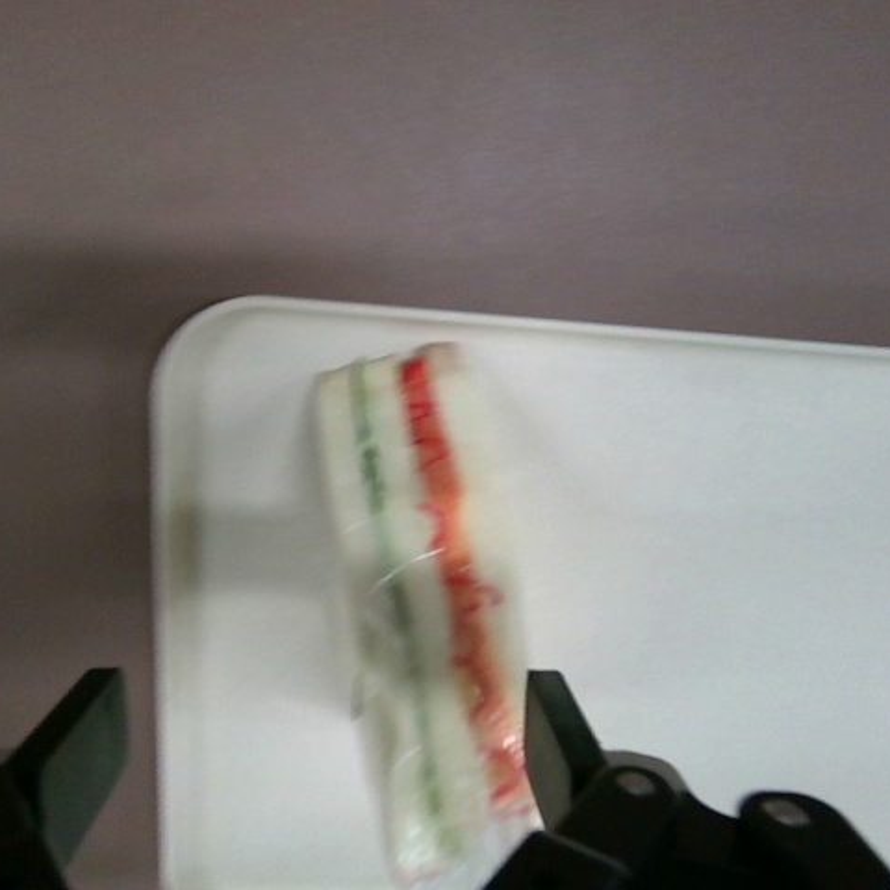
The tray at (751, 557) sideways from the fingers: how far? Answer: Should be 15.7cm right.
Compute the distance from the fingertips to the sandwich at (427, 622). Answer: Estimated at 5.0cm.
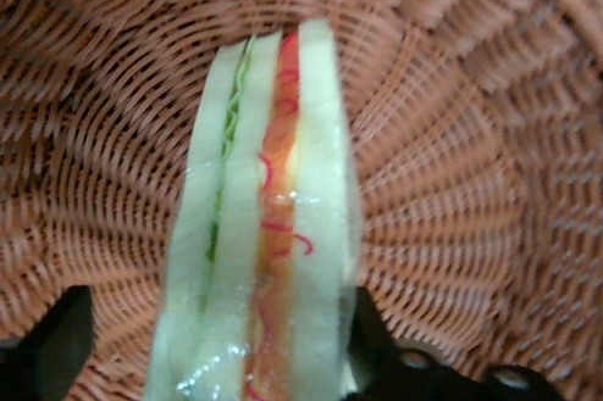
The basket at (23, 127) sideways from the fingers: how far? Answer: Should be 8.7cm left.
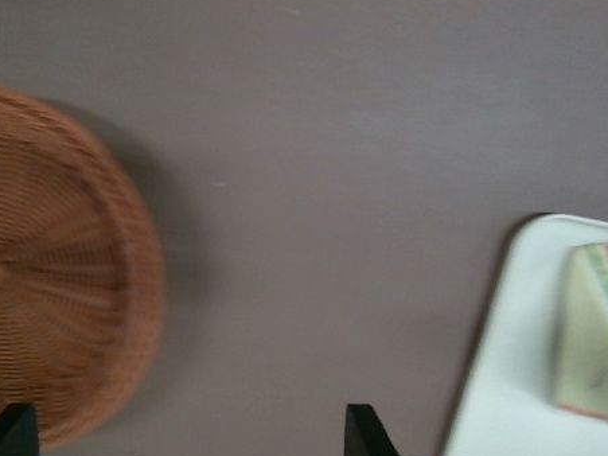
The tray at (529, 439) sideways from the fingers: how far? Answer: Should be 27.3cm right.
